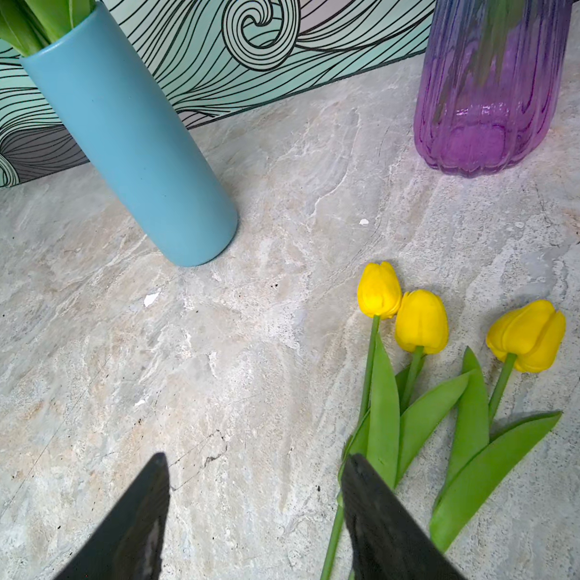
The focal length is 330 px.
Suppose a fan blew on the blue vase near (90,73) from the side that faces away from the centre of the picture. Which way would it get pushed, left or right?
A: left
B: right
B
To put the purple vase near (496,49) dead centre, is aiming the camera a bit more to the right the correct fix?
A: no
B: yes
B
To have a horizontal scan of the image reach the blue vase near (90,73) only after the purple vase near (496,49), should it begin at the left or right edge?
A: right
B: left
A
